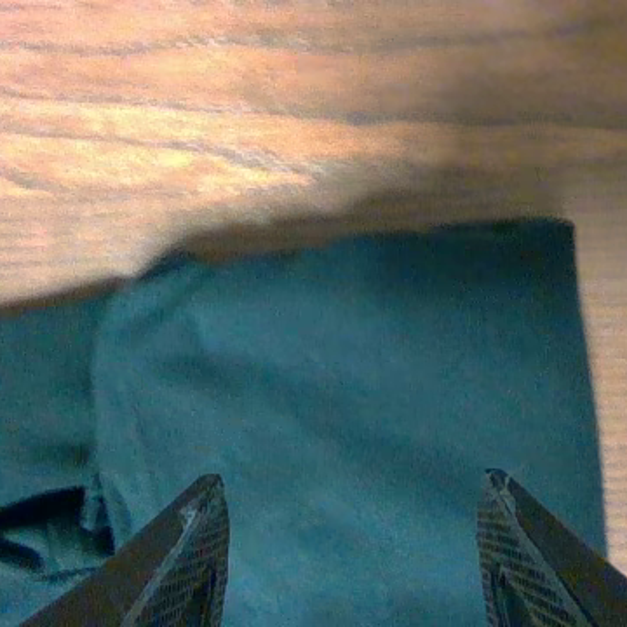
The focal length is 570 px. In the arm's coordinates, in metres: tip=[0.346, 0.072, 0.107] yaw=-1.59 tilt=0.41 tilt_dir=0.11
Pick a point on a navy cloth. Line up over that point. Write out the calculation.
Navy cloth: pixel (343, 373)
Going straight down, the gripper lands at: (366, 399)
Error right in the image: about -0.009 m
Error up in the image: about 0.010 m
Image right, in the arm's axes = (cos(yaw), sin(yaw)) = (cos(-1.59), sin(-1.59)) = (-0.019, -1.000)
Image up, in the arm's axes = (-sin(yaw), cos(yaw)) = (1.000, -0.019)
Move = error right * image right + error up * image up = -0.009 * (-0.019, -1.000) + 0.010 * (1.000, -0.019) = (0.010, 0.009) m
New position = tip + move = (0.346, 0.072) + (0.010, 0.009) = (0.356, 0.081) m
Length of the move = sqrt(0.010^2 + 0.009^2) = 0.013 m
Lined up before moving (within 0.02 m)? 0.013 < 0.02, so yes
